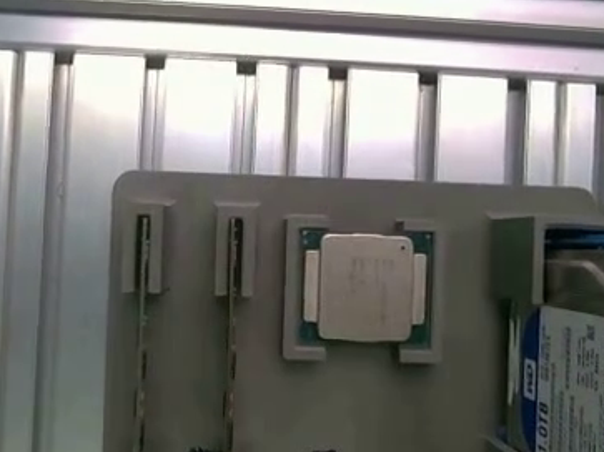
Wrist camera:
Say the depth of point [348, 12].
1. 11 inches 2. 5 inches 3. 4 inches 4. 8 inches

1

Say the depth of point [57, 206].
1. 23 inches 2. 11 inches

2

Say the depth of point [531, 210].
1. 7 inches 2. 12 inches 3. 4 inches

2

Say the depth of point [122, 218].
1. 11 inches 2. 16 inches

1

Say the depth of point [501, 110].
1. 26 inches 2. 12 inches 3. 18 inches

2

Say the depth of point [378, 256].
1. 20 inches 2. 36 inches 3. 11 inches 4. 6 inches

3

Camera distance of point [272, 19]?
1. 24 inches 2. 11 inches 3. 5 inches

2

